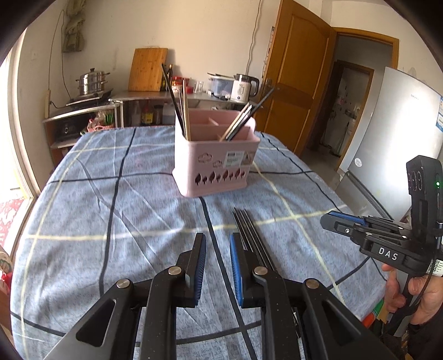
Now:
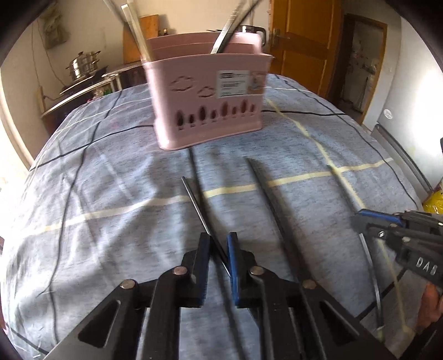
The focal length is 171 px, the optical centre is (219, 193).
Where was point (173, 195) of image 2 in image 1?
[195, 227]
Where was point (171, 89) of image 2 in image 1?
[197, 160]
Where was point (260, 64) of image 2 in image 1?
[252, 146]
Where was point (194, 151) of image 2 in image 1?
[205, 200]
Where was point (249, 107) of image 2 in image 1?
[241, 173]
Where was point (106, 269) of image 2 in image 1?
[156, 268]
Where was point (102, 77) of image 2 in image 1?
[108, 100]
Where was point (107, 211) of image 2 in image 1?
[151, 232]
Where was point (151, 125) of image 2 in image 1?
[171, 174]
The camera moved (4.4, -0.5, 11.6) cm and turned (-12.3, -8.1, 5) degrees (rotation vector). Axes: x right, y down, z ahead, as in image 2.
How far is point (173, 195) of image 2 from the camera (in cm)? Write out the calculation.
Match in image 1: (195, 227)
Lens distortion: small
Corrected for the turn = (195, 227) rotated by (12.3, 8.1, -5) degrees = (221, 191)
Shift in x = 221 - 173 = 48 px
Pixels from centre = 221 - 219 = 2 px
Depth = (focal length * move right - pixels from centre * move ahead) / shift = (171 * 4.4 - 2 * 11.6) / 48 = (752.4 - 23.2) / 48 = 729.2 / 48 = 15.2 cm
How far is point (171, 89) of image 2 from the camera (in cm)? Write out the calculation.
Match in image 1: (197, 160)
Lens distortion: too large to triangulate
Depth ≈ 14.3 cm
